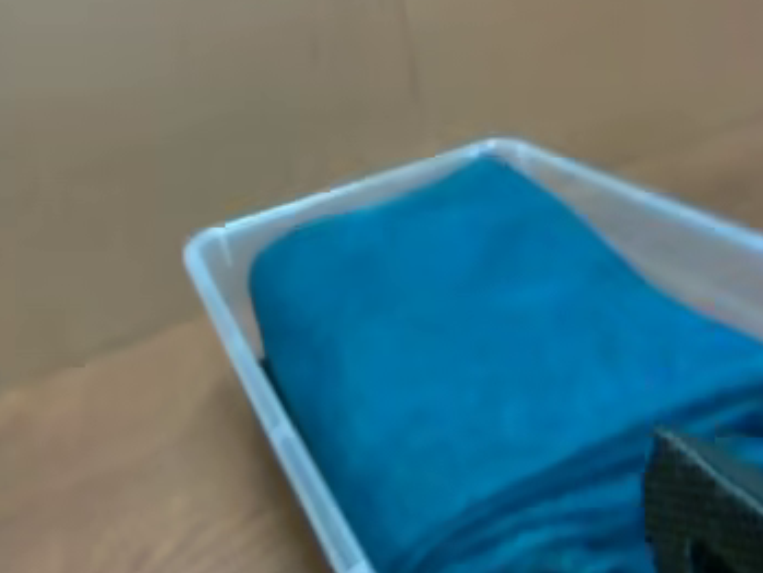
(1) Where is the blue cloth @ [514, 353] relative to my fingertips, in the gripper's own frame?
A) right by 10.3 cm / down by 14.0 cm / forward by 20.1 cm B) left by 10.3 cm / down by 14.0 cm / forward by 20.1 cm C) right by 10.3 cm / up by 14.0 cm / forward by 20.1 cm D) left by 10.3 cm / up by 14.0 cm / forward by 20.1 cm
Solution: A) right by 10.3 cm / down by 14.0 cm / forward by 20.1 cm
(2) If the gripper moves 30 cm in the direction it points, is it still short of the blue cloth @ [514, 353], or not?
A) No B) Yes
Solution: A) No
